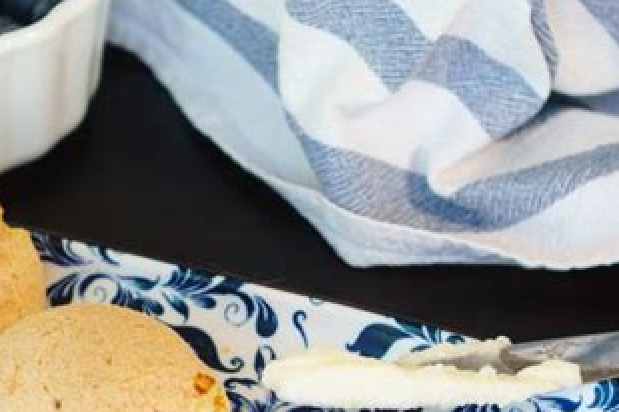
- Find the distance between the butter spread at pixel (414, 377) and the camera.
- Maybe 62.6cm.
